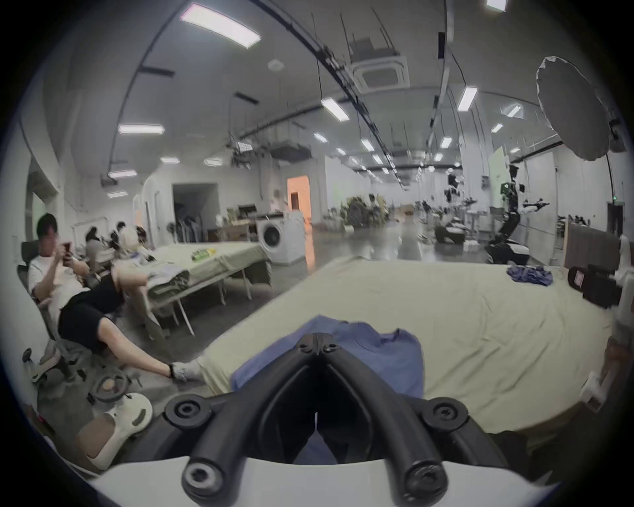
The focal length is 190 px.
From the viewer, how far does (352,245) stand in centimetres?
424.1

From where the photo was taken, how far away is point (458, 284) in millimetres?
722

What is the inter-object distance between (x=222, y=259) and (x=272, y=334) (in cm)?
93.6

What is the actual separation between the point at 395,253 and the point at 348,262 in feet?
7.531

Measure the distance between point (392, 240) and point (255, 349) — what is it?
14.268 ft

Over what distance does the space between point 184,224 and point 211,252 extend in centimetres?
492.4

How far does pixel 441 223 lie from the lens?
11.890ft

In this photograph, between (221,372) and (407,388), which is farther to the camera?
(221,372)

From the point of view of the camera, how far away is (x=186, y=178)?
500.8cm

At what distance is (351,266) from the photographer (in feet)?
3.789

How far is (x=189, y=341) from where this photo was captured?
1068 mm

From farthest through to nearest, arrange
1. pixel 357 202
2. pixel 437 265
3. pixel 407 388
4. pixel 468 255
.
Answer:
pixel 357 202 > pixel 468 255 > pixel 437 265 > pixel 407 388

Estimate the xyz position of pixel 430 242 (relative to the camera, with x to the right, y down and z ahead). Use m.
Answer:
(2.569, -0.277, 3.759)

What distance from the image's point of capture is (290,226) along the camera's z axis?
280.4cm

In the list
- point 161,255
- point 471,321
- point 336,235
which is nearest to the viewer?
point 471,321

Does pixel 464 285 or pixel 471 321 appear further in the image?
pixel 464 285

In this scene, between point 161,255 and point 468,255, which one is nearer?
point 161,255

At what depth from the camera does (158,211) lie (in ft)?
15.163

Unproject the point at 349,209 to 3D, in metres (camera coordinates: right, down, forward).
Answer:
(1.246, -1.704, 6.868)

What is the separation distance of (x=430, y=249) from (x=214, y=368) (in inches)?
148.10

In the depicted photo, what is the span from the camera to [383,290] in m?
0.782

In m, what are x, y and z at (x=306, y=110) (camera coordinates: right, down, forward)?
(-0.270, -3.834, 4.044)

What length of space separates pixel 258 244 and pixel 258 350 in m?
1.297
